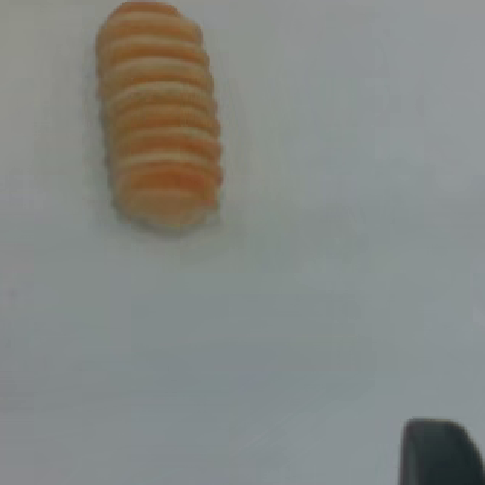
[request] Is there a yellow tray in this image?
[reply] no
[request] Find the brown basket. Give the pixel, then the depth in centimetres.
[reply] can't see any brown basket
